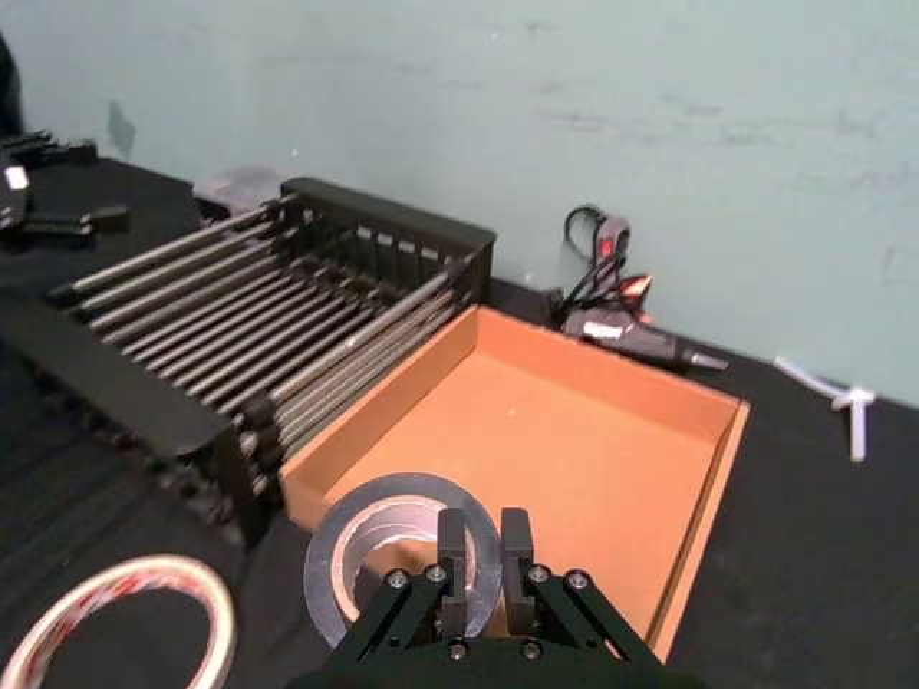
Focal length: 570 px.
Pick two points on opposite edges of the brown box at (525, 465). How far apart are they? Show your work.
True size ≈ 20.2 cm
Edge pixels: (356, 403), (708, 532)
Size in pixels = √((708 − 356)² + (532 − 403)²) = 375 px
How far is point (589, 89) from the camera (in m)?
0.419
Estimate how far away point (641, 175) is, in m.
0.430
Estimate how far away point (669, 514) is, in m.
0.326
